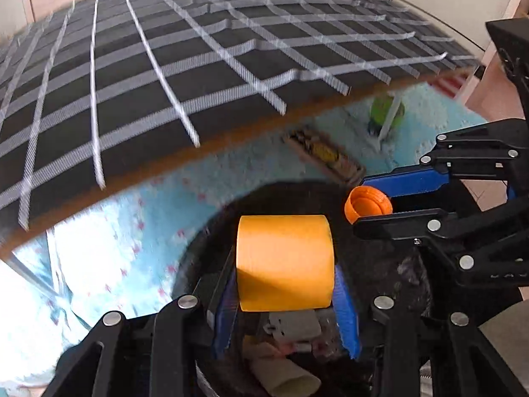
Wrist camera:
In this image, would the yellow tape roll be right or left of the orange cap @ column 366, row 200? left
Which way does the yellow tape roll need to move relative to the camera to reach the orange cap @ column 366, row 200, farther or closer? farther
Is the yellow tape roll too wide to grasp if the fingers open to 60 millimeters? No
